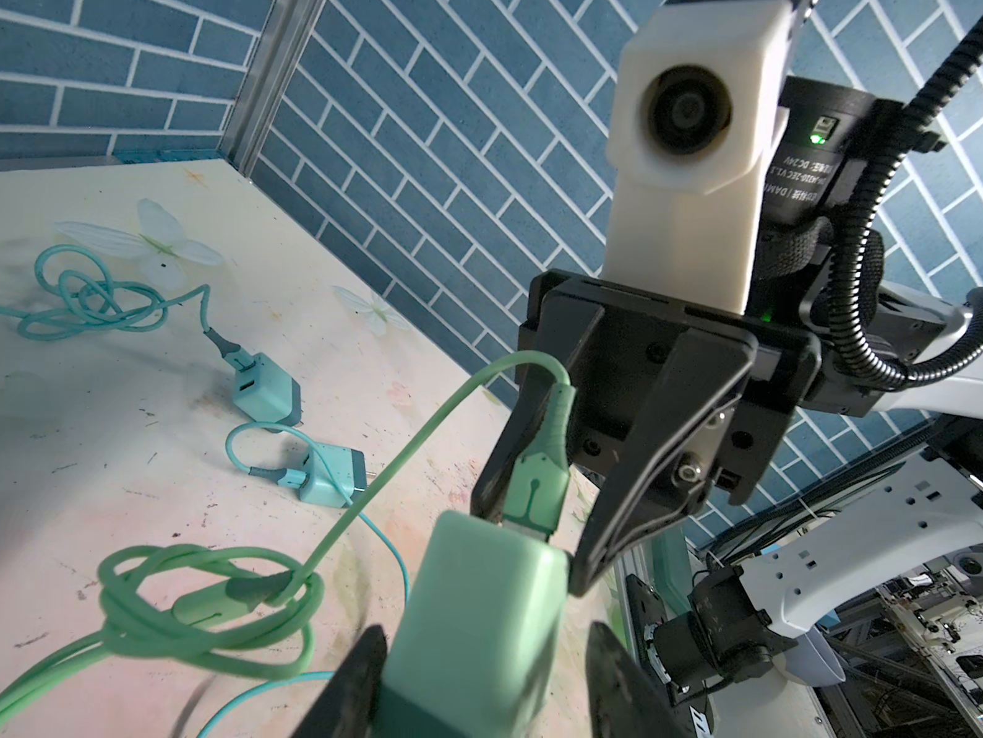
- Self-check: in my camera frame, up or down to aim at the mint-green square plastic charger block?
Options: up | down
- up
